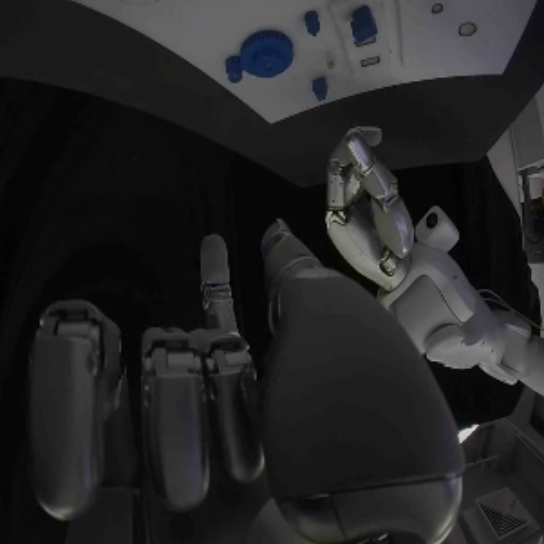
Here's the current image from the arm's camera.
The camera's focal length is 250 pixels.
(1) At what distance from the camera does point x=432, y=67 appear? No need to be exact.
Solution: Roughly 25 centimetres.
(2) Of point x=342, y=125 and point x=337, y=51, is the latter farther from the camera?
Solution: No.
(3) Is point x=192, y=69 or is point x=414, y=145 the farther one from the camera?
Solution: Point x=414, y=145.
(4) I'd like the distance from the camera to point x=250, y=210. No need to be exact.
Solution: Roughly 103 centimetres.
